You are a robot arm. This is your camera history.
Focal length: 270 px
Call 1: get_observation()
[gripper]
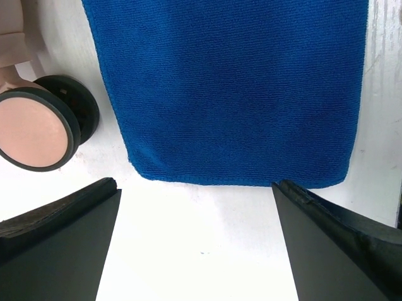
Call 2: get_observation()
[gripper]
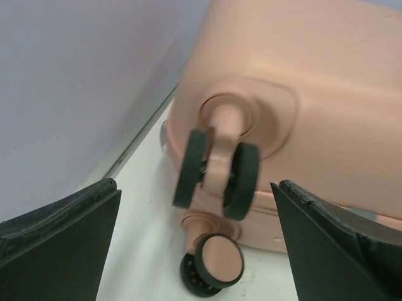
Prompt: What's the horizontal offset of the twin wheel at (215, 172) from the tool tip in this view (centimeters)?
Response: 1.1 centimetres to the right

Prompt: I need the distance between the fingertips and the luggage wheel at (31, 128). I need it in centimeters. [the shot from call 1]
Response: about 10.6 centimetres

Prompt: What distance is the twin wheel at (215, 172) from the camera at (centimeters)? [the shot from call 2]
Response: about 17.8 centimetres

